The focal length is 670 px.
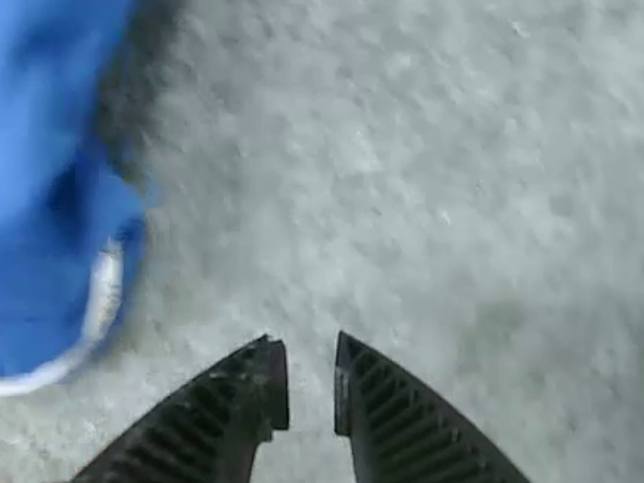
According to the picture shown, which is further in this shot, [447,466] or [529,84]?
[529,84]

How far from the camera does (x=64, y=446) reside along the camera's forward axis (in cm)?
21.5

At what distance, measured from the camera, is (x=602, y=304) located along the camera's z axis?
20.9 centimetres

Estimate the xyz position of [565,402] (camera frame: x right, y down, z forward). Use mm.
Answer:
(80, 53, 219)

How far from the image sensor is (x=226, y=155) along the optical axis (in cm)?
19.1

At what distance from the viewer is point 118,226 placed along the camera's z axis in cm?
18.8

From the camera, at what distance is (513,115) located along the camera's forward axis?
0.19m

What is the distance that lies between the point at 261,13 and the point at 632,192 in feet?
0.39

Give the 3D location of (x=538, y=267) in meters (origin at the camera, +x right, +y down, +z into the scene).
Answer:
(0.066, 0.008, 0.205)

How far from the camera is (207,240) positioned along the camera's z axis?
19.8cm

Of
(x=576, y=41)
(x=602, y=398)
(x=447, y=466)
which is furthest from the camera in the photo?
(x=602, y=398)

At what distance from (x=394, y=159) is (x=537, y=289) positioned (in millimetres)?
61

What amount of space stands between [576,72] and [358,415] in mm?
125

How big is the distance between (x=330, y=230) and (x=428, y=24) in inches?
2.48

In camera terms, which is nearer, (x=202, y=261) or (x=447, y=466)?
(x=447, y=466)

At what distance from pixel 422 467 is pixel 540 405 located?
0.446 ft

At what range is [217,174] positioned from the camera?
0.19 metres

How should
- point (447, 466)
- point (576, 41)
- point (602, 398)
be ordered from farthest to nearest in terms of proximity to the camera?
point (602, 398)
point (576, 41)
point (447, 466)

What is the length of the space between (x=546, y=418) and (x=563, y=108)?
0.10 meters

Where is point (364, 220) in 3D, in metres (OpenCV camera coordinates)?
(0.013, -0.006, 0.198)

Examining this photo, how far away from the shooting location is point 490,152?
194 mm

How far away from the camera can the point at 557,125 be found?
0.631 feet

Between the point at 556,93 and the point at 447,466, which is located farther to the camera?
the point at 556,93
